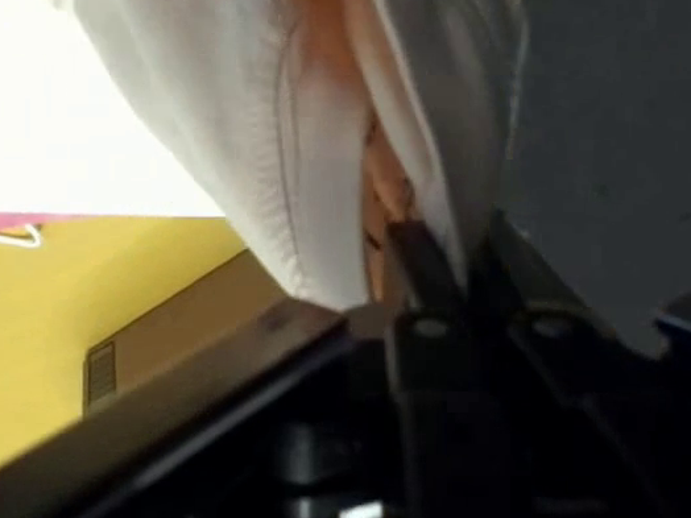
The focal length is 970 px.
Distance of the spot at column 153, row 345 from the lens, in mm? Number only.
1003

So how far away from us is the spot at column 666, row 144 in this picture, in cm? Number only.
207.8

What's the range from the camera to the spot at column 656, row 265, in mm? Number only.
2356

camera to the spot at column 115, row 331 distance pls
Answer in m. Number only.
1.042

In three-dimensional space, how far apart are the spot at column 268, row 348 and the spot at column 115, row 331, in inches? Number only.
37.5

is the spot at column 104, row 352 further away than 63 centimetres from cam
yes

